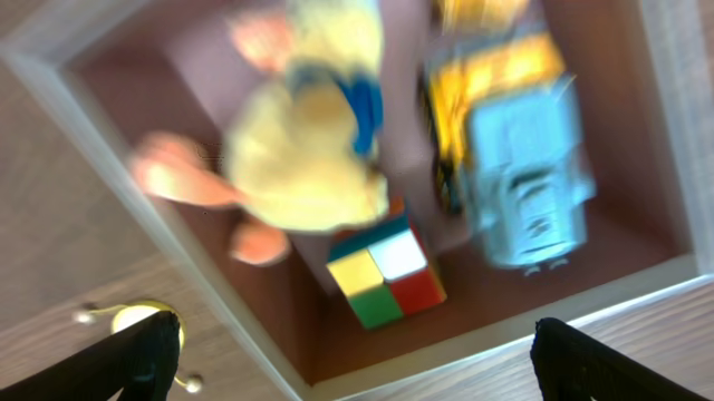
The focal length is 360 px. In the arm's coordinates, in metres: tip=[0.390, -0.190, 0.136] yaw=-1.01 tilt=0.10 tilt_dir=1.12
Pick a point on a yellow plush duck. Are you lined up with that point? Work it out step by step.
Yellow plush duck: at (306, 184)
Going straight down, the gripper lands at: (366, 208)
Error right in the picture ≈ -0.027 m
Error up in the picture ≈ 0.016 m
Picture right, in the arm's axes = (cos(yaw), sin(yaw)) = (cos(-1.01), sin(-1.01)) = (0.532, -0.847)
Picture up, in the arm's axes = (-sin(yaw), cos(yaw)) = (0.847, 0.532)
Move = error right × picture right + error up × picture up = -0.027 × (0.532, -0.847) + 0.016 × (0.847, 0.532) = (-0.001, 0.031) m
New position = tip + move = (0.390, -0.190) + (-0.001, 0.031) = (0.389, -0.159) m
Distance to move = √((-0.001)² + 0.031²) = 0.031 m
Lined up (within 0.02 m)? 0.031 ≥ 0.02, so no
